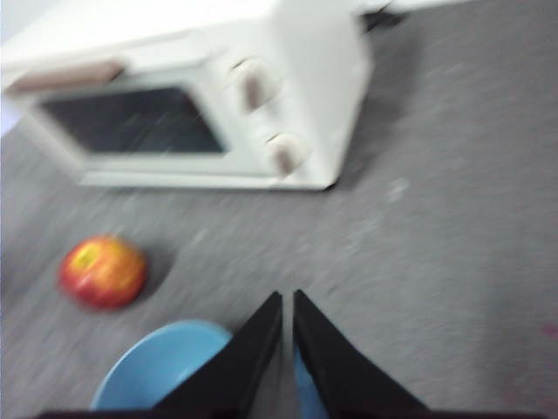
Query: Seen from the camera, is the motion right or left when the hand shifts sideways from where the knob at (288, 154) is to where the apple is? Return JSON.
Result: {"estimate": "left"}
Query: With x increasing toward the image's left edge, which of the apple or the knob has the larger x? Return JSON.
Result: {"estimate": "the apple"}
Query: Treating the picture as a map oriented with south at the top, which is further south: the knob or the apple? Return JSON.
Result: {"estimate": "the knob"}
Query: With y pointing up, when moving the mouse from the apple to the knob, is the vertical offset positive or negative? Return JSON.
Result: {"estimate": "positive"}
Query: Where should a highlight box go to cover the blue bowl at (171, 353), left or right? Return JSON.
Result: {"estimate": "left"}
